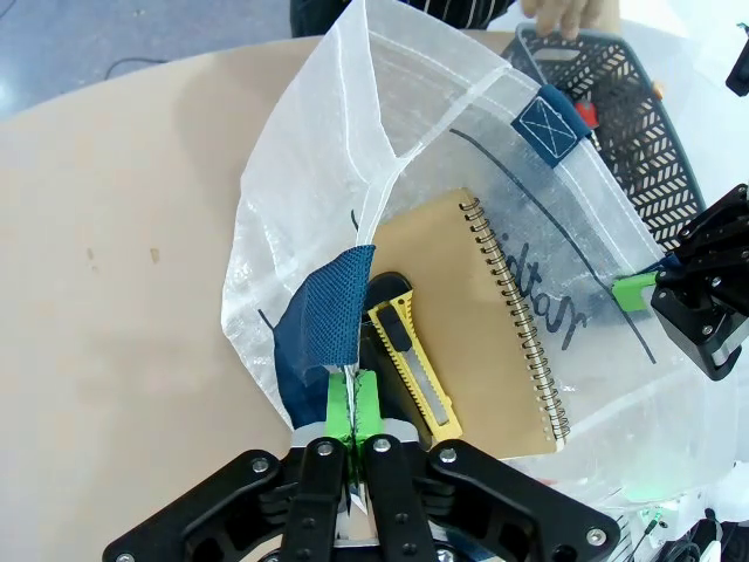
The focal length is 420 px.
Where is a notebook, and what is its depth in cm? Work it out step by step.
Pixel: (474, 327)
Opposite edges: (429, 356), (528, 309)
Span in pixels = √((528 - 429)² + (356 - 309)²) = 110 px
Actual span ≈ 6.2 cm
Distance = focal length · actual span / span in pixels = 420 · 6.2 / 110 = 23.7 cm
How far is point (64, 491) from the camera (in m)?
0.26
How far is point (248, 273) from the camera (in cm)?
31.8
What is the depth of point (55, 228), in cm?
28.7
